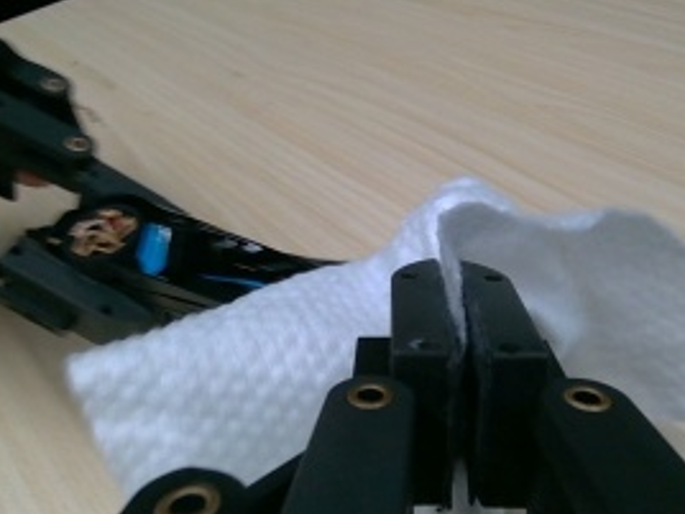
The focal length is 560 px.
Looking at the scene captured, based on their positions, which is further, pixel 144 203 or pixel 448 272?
pixel 144 203

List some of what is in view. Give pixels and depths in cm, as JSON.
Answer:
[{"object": "white wipe", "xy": [272, 364], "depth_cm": 9.9}]

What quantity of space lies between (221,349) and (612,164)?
0.21 m

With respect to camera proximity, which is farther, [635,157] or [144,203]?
[635,157]

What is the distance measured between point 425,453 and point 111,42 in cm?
41.5

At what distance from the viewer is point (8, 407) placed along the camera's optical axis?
20.0cm

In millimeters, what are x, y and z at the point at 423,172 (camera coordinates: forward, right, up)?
(259, 38, 39)

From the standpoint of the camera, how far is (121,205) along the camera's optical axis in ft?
0.54

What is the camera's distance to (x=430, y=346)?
7.4 cm

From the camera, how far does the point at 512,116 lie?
0.28 meters

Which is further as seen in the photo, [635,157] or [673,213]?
[635,157]

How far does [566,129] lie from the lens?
26.9cm

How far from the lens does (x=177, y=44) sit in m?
0.39

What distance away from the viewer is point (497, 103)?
29.2 centimetres

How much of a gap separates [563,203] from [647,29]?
0.18 m

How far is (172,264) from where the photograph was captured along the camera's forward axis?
0.509 feet

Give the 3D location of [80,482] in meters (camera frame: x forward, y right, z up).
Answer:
(0.177, -0.080, -0.069)

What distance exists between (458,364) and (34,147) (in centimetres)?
14.7
